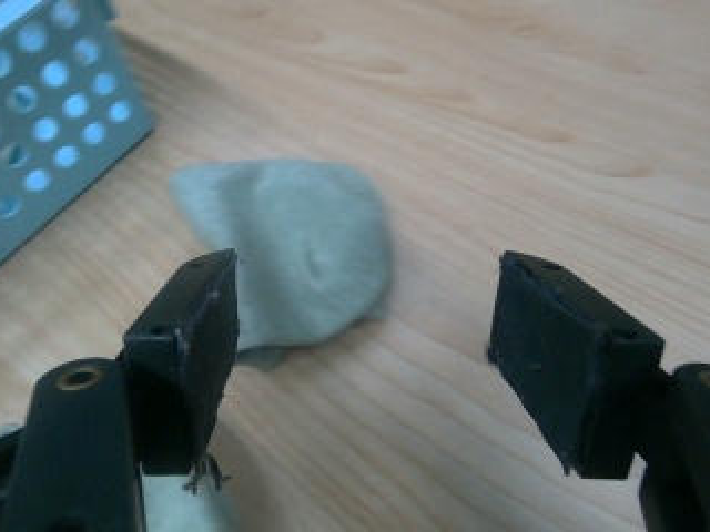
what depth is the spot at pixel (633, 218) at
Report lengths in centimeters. Seen from the camera, the spot at pixel (633, 218) lies at a depth of 19.7 cm.
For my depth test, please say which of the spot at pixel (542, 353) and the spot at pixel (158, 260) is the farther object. Of the two, the spot at pixel (542, 353) and the spot at pixel (158, 260), the farther is the spot at pixel (158, 260).
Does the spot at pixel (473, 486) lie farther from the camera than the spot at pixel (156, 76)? no
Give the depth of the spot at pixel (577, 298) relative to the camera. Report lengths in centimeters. From the viewpoint of this photo, the spot at pixel (577, 298) is 8.2 cm away.
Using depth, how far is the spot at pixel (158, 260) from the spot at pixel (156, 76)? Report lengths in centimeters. Measured in 3D, the distance from the spot at pixel (158, 260) to the spot at pixel (156, 76) is 11.5 cm.
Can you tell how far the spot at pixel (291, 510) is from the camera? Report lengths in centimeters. The camera sees the spot at pixel (291, 510) at a depth of 14.6 cm.
